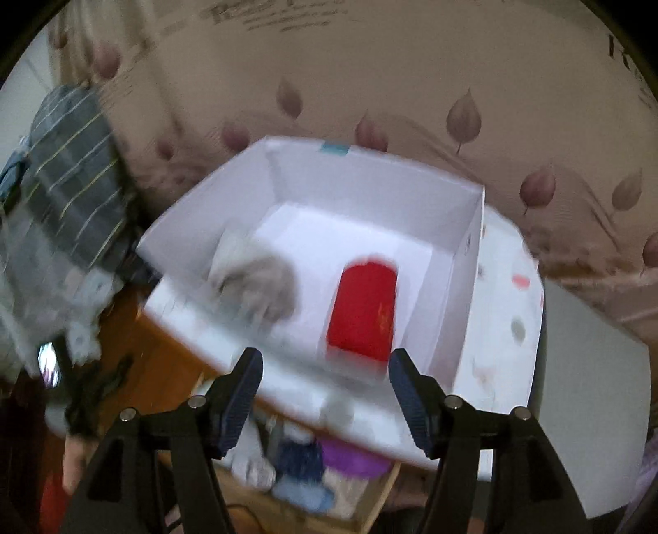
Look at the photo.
1. How much more remote from the camera is the spot at pixel [136, 393] than the white box seen at [469, 287]? Answer in m. Digits only.
0.479
2. How much more remote from the camera is the spot at pixel [177, 108] than the red underwear seen at [364, 311]? Answer in m. Digits only.
0.167
3. How much more remote from the camera is the spot at pixel [165, 144] than the spot at pixel [208, 234]? Answer in m. Digits only.
0.226
